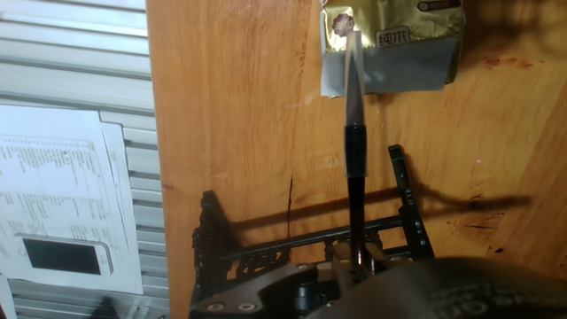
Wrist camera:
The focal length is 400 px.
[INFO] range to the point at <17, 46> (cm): 44
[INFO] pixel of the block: <389, 44>
